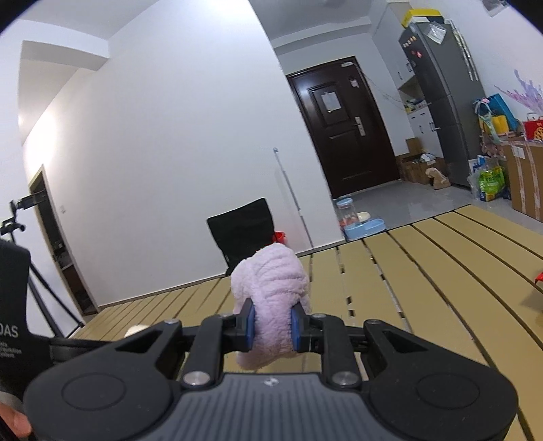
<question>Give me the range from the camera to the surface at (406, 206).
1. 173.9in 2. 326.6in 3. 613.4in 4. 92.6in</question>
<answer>4</answer>
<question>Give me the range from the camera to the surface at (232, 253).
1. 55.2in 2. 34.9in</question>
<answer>1</answer>
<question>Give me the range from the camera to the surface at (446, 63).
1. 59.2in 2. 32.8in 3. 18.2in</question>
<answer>1</answer>
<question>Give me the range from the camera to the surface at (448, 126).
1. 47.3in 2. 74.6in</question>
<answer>2</answer>
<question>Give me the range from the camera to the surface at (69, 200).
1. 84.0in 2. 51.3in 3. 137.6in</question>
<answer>1</answer>
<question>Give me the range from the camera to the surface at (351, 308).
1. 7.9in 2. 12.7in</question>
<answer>2</answer>
